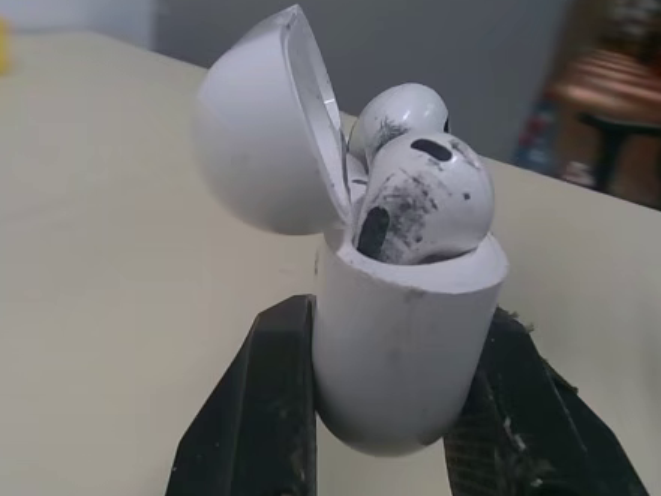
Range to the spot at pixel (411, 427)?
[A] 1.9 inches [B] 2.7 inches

B

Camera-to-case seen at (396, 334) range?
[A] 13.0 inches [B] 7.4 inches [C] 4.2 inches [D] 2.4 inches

D

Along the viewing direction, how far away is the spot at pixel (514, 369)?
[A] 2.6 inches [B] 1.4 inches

A

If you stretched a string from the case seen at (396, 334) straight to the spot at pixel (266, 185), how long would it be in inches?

0.8 inches

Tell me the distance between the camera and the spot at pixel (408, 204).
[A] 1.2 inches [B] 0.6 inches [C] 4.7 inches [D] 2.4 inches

D

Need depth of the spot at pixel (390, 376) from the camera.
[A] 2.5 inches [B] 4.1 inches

A

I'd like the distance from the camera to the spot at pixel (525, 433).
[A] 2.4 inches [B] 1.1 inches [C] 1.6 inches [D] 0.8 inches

A

